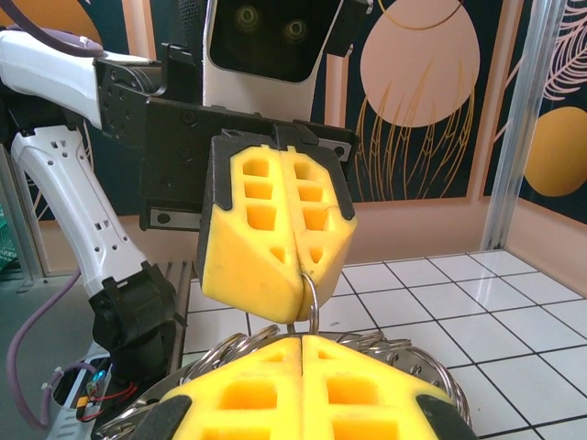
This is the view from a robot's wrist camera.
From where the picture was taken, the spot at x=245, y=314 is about 60 centimeters away.
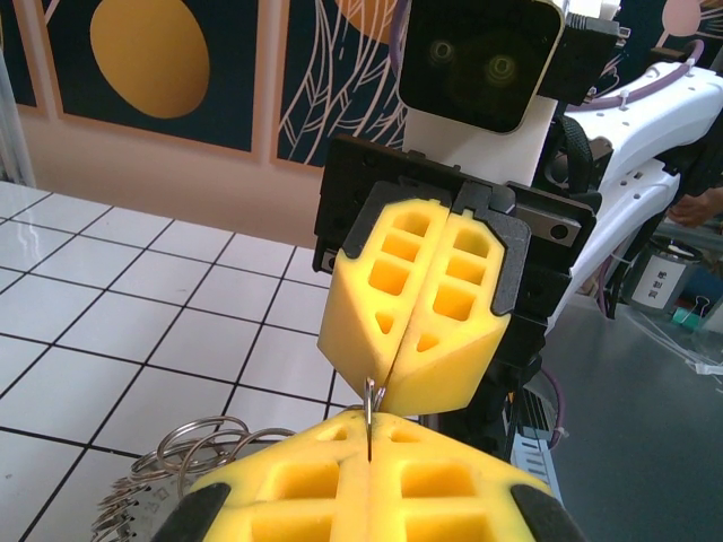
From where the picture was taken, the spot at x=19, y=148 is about 74 centimeters away.
